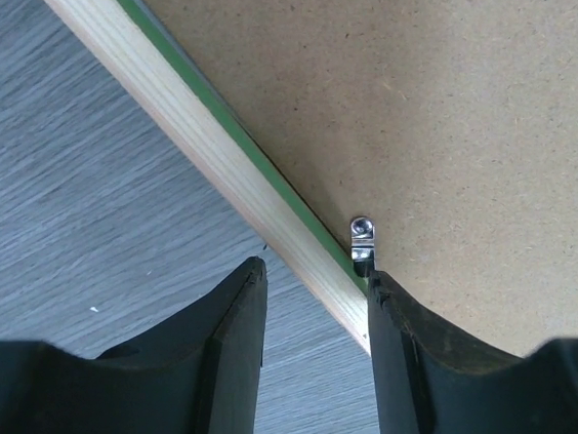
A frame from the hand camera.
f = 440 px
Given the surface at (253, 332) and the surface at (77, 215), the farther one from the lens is the surface at (77, 215).
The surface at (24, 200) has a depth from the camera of 17 cm.
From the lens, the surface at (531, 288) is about 15 cm away.
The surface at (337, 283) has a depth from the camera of 15 cm.
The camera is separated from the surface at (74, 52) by 14 cm.
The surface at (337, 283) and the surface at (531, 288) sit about 7 cm from each other.
